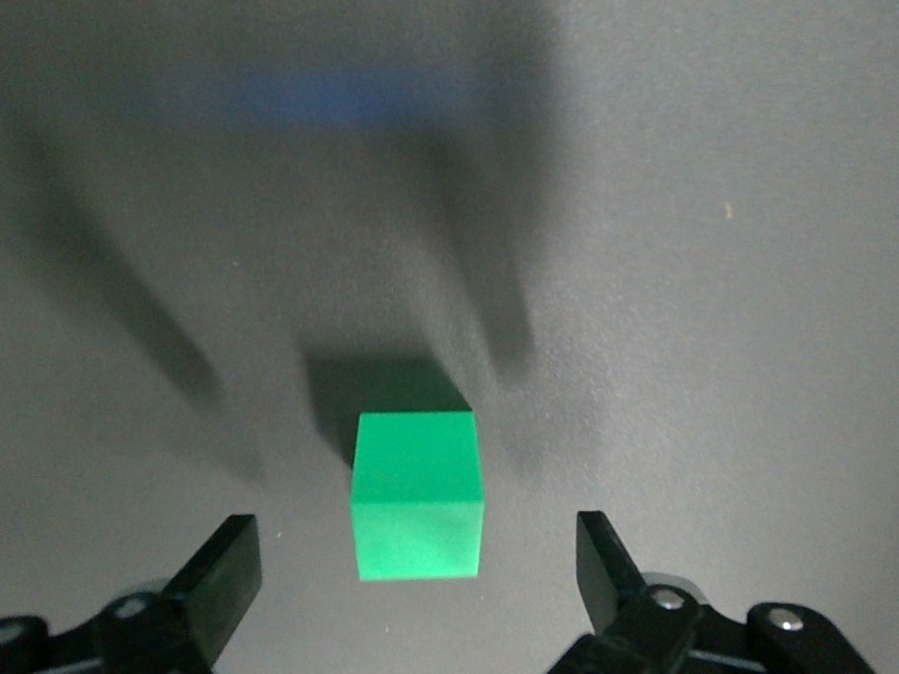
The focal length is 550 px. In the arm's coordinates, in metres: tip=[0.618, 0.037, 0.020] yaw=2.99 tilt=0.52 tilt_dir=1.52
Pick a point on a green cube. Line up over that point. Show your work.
Green cube: at (416, 501)
Going straight down, the gripper lands at: (419, 548)
Error right in the image ≈ 0.000 m
Error up in the image ≈ 0.031 m
Image right, in the arm's axes = (cos(yaw), sin(yaw)) = (cos(2.99), sin(2.99)) = (-0.989, 0.151)
Image up, in the arm's axes = (-sin(yaw), cos(yaw)) = (-0.151, -0.989)
Move = error right * image right + error up * image up = 0.000 * (-0.989, 0.151) + 0.031 * (-0.151, -0.989) = (-0.005, -0.031) m
Target = tip + move = (0.618, 0.037) + (-0.005, -0.031) = (0.613, 0.006) m
Distance to move = sqrt((-0.005)^2 + (-0.031)^2) = 0.031 m
Already lined up (within 0.02 m)? 0.031 >= 0.02, so no
